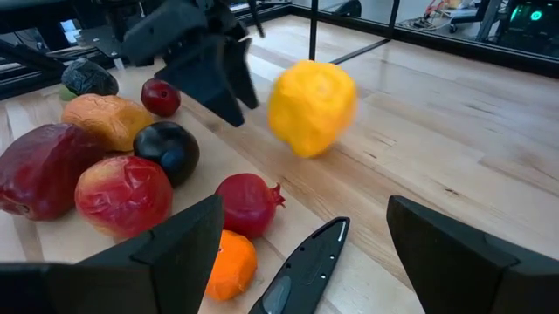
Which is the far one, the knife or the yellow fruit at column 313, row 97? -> the yellow fruit
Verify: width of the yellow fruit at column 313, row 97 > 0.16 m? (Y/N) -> N
